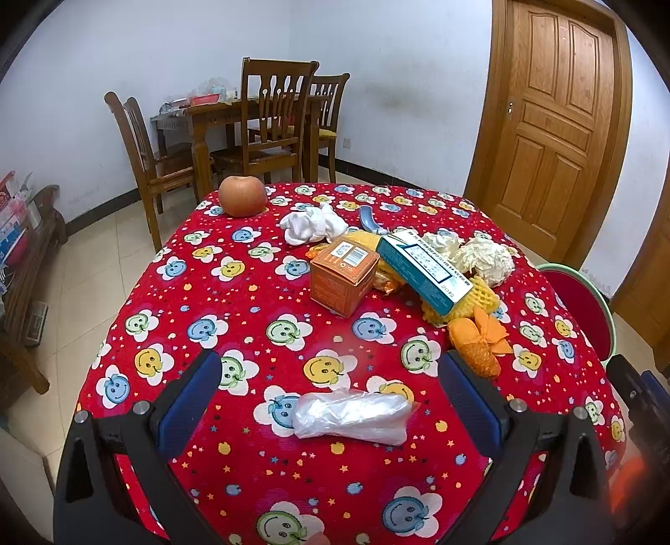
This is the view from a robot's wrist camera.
Camera-to-spot at pixel 312,355 range?
19.4 centimeters.
distance from the white tissue wad at pixel 312,224 to the teal-and-white box at pixel 423,273?
14.7 centimeters.
Tell me the depth offset from the orange wrapper at pixel 478,340 to the teal-and-white box at pixel 423,273.
3.2 centimeters.
how much further is the white tissue wad at pixel 312,224 than the orange box at pixel 344,279 from the cam
9.7 centimeters.
For this image, determine the depth of the red smiley tablecloth at pixel 251,294.
24.4 centimeters.
Range to the blue spoon at pixel 369,220?
35.3 centimeters.
In this picture, how far from the camera is the dining table at pixel 220,114?
91.1 centimeters.
Checking: how far is the apple at pixel 243,196 from my camera right now?
34.8 centimeters.
